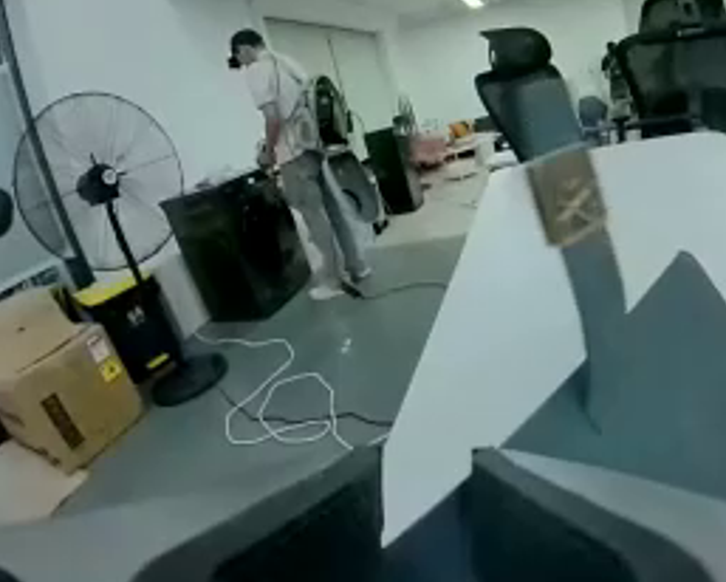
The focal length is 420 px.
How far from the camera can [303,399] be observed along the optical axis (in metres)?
1.746

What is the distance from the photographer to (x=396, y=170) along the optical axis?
4692 mm

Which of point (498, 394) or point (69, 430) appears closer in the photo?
point (498, 394)

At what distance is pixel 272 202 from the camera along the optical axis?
9.048ft

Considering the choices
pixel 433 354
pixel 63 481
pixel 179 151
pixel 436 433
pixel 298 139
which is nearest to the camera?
pixel 436 433

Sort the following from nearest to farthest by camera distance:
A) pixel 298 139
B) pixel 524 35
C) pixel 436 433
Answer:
1. pixel 436 433
2. pixel 524 35
3. pixel 298 139

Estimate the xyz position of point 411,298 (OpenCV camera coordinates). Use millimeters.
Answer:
(266, 41, 2360)

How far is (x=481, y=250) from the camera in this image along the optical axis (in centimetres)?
61.2

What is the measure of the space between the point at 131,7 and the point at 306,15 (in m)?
2.480

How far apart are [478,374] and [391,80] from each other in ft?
20.906

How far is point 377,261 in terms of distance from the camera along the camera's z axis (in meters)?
3.108

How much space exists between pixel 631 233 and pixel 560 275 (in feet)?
0.466

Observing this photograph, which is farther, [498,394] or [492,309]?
[492,309]

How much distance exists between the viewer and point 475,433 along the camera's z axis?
302mm

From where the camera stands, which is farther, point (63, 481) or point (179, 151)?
point (179, 151)

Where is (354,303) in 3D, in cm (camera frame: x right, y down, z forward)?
(-5.1, 7.5, 251.1)

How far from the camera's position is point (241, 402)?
1.844 meters

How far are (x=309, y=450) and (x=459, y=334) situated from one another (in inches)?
46.35

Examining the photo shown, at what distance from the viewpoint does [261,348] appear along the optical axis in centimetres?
228.6

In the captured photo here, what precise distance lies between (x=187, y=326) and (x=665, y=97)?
2812 mm

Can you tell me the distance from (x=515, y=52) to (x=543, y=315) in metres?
1.230

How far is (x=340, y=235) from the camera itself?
8.396ft

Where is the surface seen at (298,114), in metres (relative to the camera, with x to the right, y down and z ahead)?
(-0.364, -0.935, 2.158)
